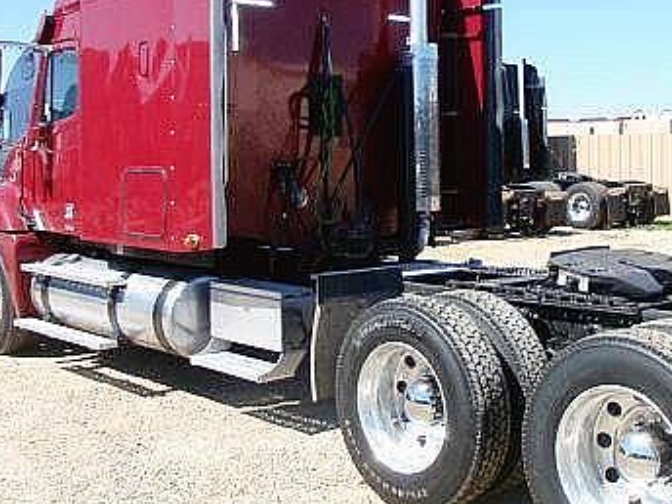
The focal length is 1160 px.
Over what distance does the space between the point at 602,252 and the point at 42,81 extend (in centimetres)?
495

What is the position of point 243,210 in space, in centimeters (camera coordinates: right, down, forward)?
(-58, -27, 737)

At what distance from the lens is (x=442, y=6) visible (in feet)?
26.0

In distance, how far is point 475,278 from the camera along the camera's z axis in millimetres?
6903

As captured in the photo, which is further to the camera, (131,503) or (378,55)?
(378,55)

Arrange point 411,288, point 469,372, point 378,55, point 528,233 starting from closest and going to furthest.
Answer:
point 469,372 → point 411,288 → point 378,55 → point 528,233

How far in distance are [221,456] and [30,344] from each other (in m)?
3.75

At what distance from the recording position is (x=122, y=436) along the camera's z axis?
722 centimetres

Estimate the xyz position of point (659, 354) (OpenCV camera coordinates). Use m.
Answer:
(1.23, 0.39, 4.33)

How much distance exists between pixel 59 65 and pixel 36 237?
1552 millimetres

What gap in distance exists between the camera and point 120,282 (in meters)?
8.37

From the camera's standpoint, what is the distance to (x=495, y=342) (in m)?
5.33

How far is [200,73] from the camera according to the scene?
696 centimetres

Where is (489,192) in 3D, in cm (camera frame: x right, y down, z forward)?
(107, -42, 803)

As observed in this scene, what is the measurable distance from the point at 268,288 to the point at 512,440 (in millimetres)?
2287

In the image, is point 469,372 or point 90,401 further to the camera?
point 90,401

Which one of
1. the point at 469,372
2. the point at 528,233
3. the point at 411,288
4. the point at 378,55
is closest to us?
the point at 469,372

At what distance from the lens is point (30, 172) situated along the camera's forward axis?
31.1ft

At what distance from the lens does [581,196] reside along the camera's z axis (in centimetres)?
2636

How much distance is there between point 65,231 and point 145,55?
1.96 metres

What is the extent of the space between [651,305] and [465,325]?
0.92m

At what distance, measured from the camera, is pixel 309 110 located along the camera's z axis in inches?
296
